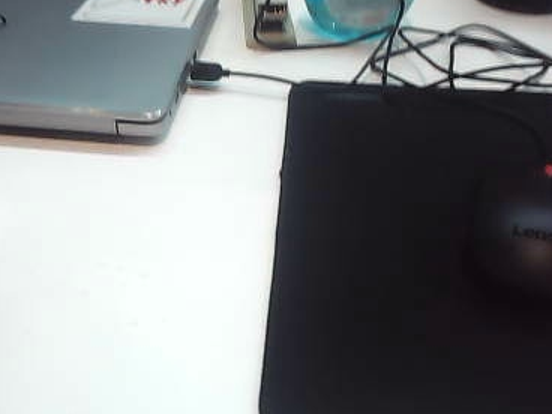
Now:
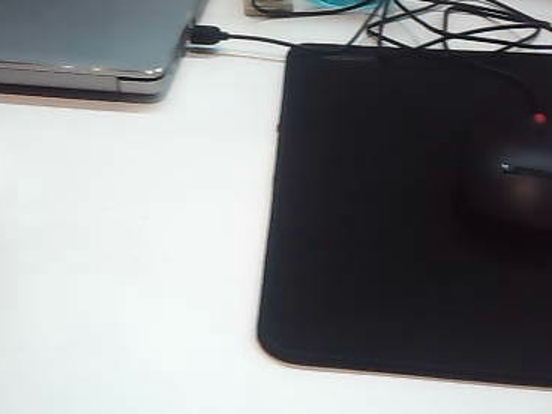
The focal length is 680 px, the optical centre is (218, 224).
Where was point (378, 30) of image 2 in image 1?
[383, 66]
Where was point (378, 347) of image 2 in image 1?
out of view
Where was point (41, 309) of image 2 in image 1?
[33, 380]
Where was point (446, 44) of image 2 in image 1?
[452, 83]
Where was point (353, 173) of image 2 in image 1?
[358, 226]
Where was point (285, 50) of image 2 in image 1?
[288, 88]
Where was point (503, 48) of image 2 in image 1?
[511, 87]
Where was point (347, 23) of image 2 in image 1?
[351, 58]
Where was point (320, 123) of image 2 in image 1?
[323, 169]
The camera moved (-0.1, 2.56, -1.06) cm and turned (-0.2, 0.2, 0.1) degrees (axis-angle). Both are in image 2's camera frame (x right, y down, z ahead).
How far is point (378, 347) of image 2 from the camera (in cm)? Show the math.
Match in image 1: out of view, so can't triangulate
Depth ≈ 25.8 cm
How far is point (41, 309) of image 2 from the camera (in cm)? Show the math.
Match in image 1: (33, 380)
Lens distortion: small
Without the rotation = (33, 380) rotated by (0.2, -0.2, -0.1) degrees = (31, 378)
Shift in y = 378 − 309 = 69 px
Pixels from centre = 378 − 224 = 154 px
Depth = (focal length × move down − pixels from centre × move ahead) ÷ shift = (680 × 2.56 − 154 × (-1.06)) ÷ 69 = (1740.8 − (-163.24)) ÷ 69 = 1904.04 ÷ 69 = 27.6 cm
